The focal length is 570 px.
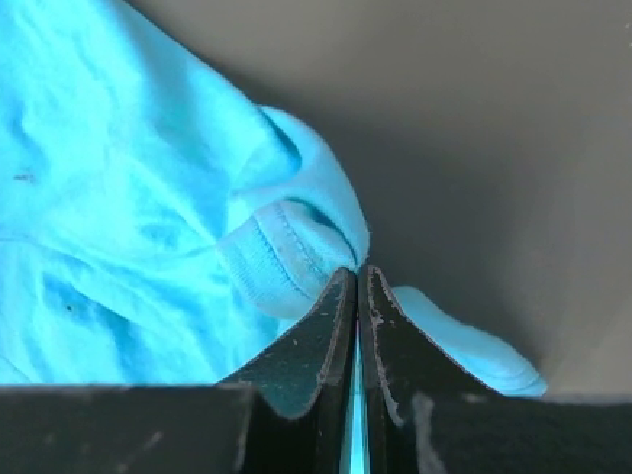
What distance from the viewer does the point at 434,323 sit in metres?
0.247

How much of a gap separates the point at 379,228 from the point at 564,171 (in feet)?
0.303

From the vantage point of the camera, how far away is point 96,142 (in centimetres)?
29.8

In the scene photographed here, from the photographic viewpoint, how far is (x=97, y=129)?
297 millimetres

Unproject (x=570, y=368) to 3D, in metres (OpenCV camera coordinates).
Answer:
(0.122, 0.063, 0.264)

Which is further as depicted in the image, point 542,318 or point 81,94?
point 81,94

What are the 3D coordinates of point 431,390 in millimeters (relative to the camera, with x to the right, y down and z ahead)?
(15, 20, 75)

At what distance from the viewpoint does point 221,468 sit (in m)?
0.032

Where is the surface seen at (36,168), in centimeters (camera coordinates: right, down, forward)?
(-14.7, -3.7, 31.3)

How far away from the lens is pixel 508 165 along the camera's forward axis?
0.854 ft

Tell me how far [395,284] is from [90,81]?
0.184 meters

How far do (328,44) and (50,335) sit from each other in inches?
8.40

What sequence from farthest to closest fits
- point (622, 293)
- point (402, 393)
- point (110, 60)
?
1. point (110, 60)
2. point (622, 293)
3. point (402, 393)

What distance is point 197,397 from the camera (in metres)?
0.035

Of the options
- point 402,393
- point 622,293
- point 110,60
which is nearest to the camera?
point 402,393

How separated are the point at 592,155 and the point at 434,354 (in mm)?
201

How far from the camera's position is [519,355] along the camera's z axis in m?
0.259

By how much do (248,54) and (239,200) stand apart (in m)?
0.085

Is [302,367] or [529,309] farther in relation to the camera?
[529,309]

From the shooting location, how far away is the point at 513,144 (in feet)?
0.847

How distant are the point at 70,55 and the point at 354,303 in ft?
0.803

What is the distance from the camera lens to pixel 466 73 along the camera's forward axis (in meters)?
0.260

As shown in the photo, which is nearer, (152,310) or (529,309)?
(529,309)
